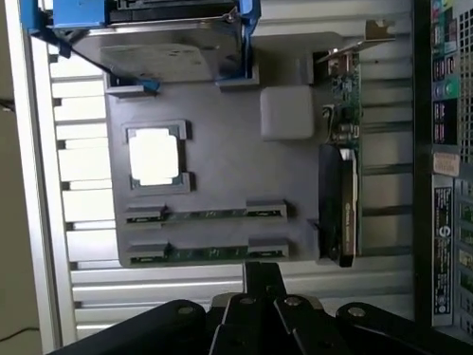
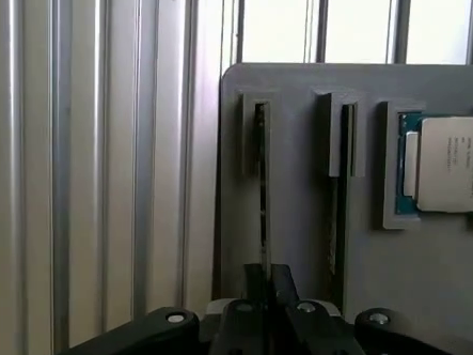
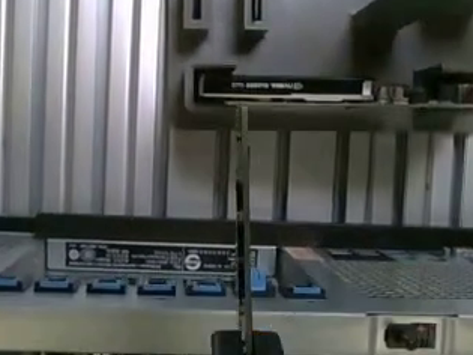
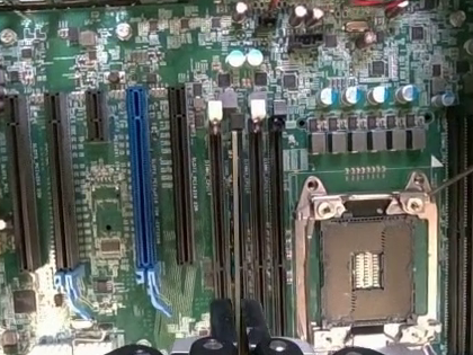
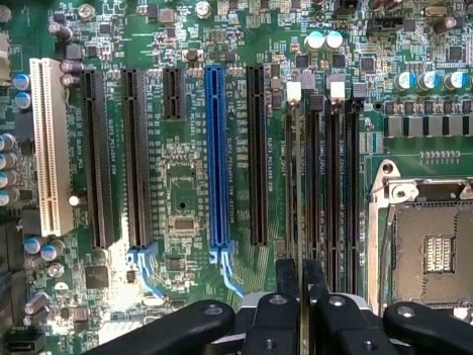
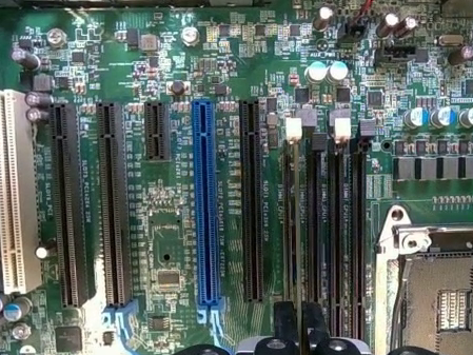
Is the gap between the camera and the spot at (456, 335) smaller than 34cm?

yes

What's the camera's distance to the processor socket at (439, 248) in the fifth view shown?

20.6cm

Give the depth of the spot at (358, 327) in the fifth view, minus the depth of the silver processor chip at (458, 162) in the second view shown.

-9.0cm

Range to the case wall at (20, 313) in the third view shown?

20.8cm

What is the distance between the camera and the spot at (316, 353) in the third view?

22.3cm

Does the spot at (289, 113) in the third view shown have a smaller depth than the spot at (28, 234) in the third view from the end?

no

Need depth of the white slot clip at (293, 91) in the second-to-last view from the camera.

18.6cm

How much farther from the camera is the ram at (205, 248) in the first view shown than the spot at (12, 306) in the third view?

14.1cm

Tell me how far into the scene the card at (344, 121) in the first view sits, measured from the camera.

27.4cm

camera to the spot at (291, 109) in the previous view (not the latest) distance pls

19.9cm

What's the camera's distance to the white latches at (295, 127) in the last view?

17.3cm

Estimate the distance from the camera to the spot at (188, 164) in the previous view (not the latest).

21.0cm

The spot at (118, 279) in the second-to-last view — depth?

22.0cm

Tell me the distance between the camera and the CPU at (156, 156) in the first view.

33.0cm

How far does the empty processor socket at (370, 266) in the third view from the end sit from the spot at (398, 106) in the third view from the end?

8.5cm

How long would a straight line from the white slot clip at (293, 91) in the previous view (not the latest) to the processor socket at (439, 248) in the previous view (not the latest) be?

11.6cm

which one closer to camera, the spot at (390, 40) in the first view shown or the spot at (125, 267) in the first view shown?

the spot at (390, 40) in the first view shown

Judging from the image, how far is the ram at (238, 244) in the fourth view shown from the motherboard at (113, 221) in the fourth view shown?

6.7cm

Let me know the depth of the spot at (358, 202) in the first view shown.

27.2cm

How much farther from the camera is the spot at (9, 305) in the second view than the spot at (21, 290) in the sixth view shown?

2.9cm

